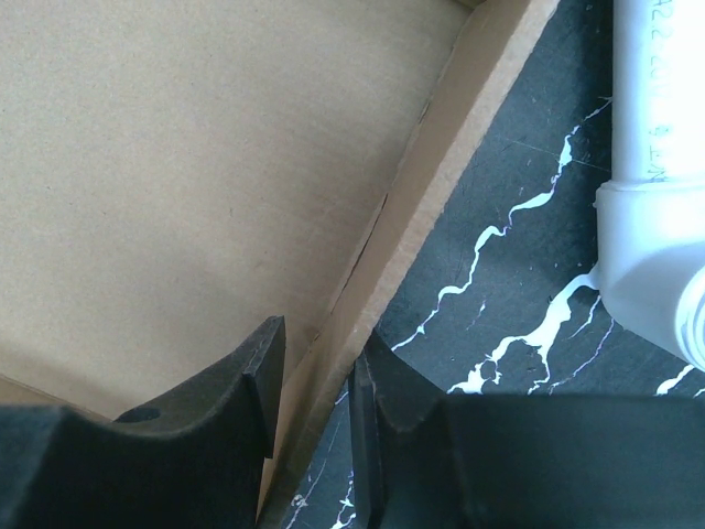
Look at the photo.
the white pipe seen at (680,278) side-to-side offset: right by 9.4cm
